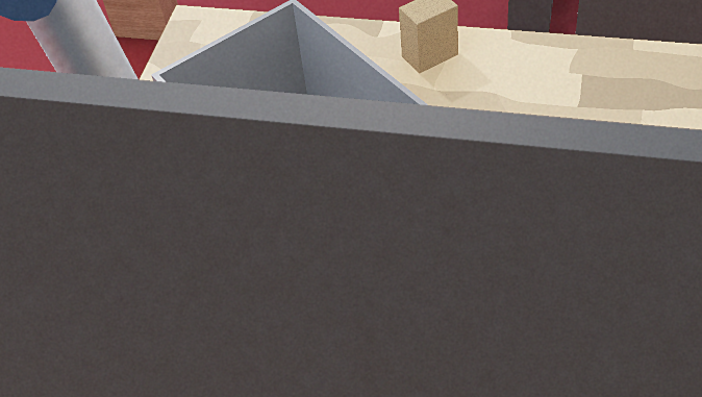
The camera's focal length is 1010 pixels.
Prompt: Depth reading at the box @ <429, 30>? Use a full sentence.
Response: The distance between the lens and the box @ <429, 30> is 132 cm.

Prompt: Depth reading at the spot at <335, 40>? Use a full sentence.
Response: The distance between the lens and the spot at <335, 40> is 117 cm.

Prompt: Depth reading at the spot at <348, 63>? Use a full sentence.
Response: The distance between the lens and the spot at <348, 63> is 117 cm.

Prompt: Depth reading at the spot at <382, 64>? Use a full sentence.
Response: The distance between the lens and the spot at <382, 64> is 138 cm.

Prompt: Depth reading at the spot at <128, 0>? Use a full sentence.
Response: The distance between the lens and the spot at <128, 0> is 275 cm.

Prompt: Depth reading at the spot at <166, 141>? Use a full sentence.
Response: The distance between the lens and the spot at <166, 141> is 50 cm.

